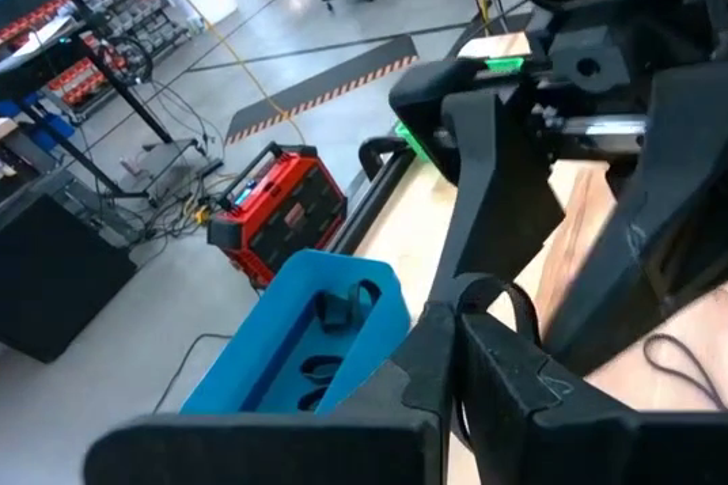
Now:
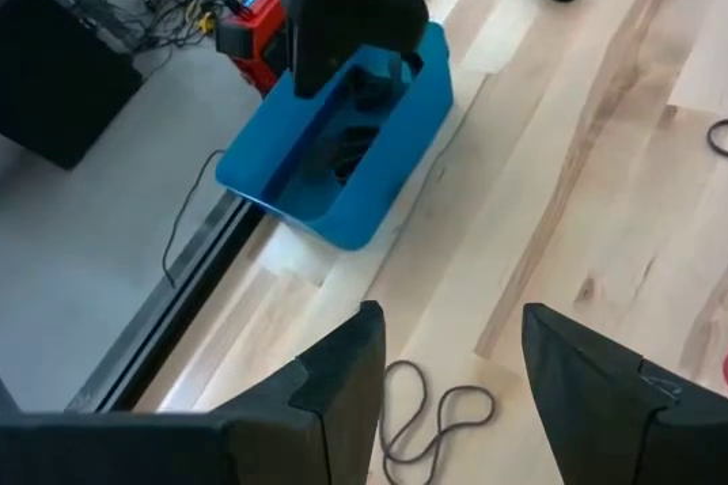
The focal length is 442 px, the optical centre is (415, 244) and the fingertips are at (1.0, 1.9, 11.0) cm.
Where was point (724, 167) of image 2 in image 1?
[665, 384]
